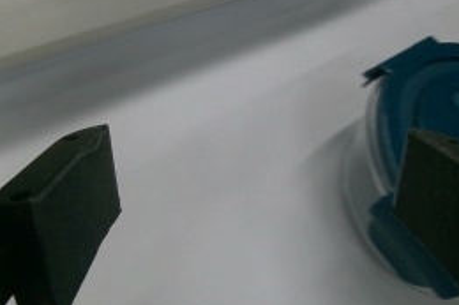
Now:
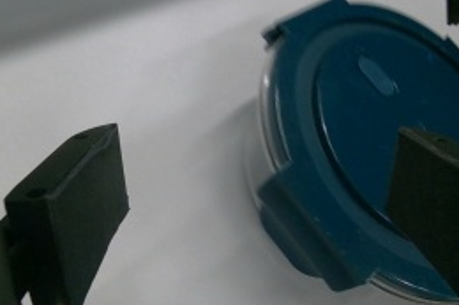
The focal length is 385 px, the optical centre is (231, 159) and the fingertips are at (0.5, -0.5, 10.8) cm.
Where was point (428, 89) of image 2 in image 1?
out of view
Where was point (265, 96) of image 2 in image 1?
[373, 127]
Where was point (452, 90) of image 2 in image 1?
out of view
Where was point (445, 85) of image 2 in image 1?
out of view
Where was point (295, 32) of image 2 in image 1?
[397, 71]
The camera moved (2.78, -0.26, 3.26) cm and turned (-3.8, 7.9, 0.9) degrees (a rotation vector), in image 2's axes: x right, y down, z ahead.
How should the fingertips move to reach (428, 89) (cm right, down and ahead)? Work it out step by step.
In image 1: out of view, so can't triangulate
Depth by eye: about 18.8 cm
Right of the camera = (x - centre x) * depth / focal length = (428 - 231) * 18.8 / 385 = 9.6 cm
Down from the camera = (y - centre y) * depth / focal length = (89 - 159) * 18.8 / 385 = -3.4 cm
From the fingertips = (right, down, depth) - fingertips = (9.6, -3.4, 18.8) - (0.5, -0.5, 10.8) = (9.1, -2.9, 8.0) cm
Between the fingers? no
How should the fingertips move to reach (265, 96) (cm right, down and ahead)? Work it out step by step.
In image 1: (373, 127)
Lens distortion: small
Without the rotation = (373, 127) rotated by (3.8, -7.9, -0.9) degrees = (315, 101)
Disparity in x = 315 - 265 = 50 px
Pixels from centre = 315 - 231 = 84 px
Depth = (focal length * move right - pixels from centre * move ahead) / disparity = (385 * 2.78 - 84 * 3.26) / 50 = (1070.3 - 273.84) / 50 = 796.46 / 50 = 15.9 cm
Right of the camera = (x - centre x) * depth / focal length = (265 - 231) * 15.9 / 385 = 1.4 cm
Down from the camera = (y - centre y) * depth / focal length = (96 - 159) * 15.9 / 385 = -2.6 cm
From the fingertips = (right, down, depth) - fingertips = (1.4, -2.6, 15.9) - (0.5, -0.5, 10.8) = (0.9, -2.1, 5.1) cm
Between the fingers? no
